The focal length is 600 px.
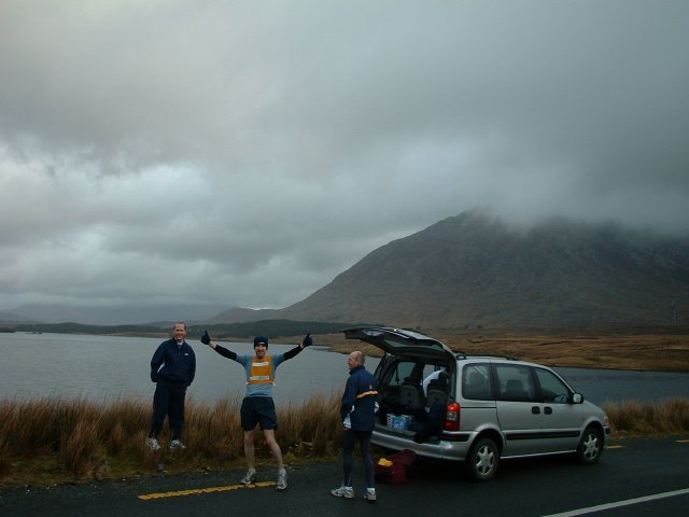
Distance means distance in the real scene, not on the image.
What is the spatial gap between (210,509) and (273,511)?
67 cm

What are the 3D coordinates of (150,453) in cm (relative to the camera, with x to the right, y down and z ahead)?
(-261, 262, 811)

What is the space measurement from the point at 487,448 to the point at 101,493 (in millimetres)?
4929

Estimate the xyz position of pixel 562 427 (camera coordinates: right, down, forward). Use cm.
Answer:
(339, 262, 941)

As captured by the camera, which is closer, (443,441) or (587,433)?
(443,441)

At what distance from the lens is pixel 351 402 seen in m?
7.16

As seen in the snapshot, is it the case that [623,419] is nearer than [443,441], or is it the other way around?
[443,441]

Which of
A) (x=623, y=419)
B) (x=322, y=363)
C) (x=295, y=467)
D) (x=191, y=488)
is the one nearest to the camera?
(x=191, y=488)

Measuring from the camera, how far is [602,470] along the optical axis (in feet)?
30.7

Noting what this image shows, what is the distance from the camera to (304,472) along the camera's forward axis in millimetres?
8562

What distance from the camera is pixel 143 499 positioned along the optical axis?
6.72m

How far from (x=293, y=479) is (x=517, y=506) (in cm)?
287

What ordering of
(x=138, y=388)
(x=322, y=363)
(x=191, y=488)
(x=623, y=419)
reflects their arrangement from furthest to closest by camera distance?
(x=322, y=363)
(x=138, y=388)
(x=623, y=419)
(x=191, y=488)

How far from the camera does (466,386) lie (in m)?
8.37

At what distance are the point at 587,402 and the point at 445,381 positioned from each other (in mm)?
2985

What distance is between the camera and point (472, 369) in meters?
8.56

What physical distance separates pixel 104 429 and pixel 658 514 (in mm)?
7258

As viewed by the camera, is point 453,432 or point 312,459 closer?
point 453,432

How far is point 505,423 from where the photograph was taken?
28.1ft

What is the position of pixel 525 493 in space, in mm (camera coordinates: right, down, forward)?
(2305, 2989, 7680)

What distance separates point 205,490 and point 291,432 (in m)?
2.85

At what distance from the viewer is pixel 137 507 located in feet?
21.0

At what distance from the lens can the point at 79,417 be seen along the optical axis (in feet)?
28.3
